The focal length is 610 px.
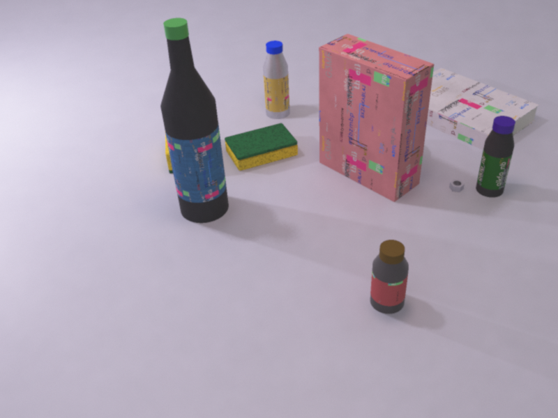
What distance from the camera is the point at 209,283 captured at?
0.827m

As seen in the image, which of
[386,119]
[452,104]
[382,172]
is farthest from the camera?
[452,104]

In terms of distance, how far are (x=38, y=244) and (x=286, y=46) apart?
29.79 inches

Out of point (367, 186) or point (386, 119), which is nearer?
point (386, 119)

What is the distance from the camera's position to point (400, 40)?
1.399m

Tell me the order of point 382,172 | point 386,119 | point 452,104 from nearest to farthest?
1. point 386,119
2. point 382,172
3. point 452,104

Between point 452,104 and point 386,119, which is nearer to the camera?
point 386,119

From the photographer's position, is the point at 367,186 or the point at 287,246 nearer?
the point at 287,246

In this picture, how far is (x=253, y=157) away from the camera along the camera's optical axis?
3.350ft

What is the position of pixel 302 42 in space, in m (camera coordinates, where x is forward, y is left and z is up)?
(1.414, -0.054, 0.387)

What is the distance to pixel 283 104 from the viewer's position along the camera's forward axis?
113.7 cm

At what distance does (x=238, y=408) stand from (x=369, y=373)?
156 millimetres

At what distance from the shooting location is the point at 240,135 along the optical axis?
1.062 metres

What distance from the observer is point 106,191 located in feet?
3.286

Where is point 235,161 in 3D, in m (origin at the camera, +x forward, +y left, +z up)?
(1.032, 0.074, 0.080)

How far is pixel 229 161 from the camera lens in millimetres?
1053

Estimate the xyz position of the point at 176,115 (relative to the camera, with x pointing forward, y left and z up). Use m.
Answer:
(0.811, 0.136, 0.124)

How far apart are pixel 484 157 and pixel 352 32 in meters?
0.647

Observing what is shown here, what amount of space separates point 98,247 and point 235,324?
26.0 centimetres

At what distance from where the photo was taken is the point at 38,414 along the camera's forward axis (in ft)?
2.240

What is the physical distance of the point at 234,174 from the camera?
1021 millimetres

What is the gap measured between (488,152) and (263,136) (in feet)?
1.229

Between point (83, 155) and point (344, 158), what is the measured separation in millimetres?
468
